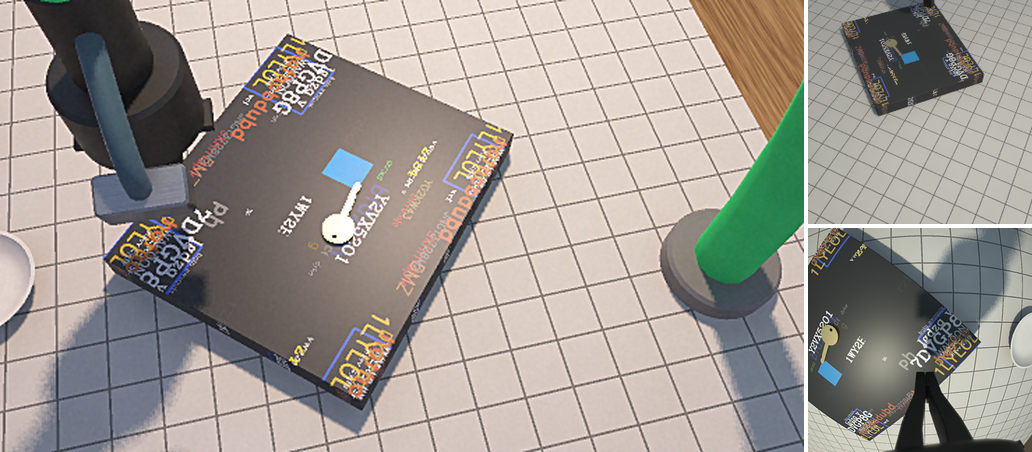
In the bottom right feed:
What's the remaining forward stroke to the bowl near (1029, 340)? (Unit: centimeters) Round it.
6

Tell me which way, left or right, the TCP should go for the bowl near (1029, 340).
right

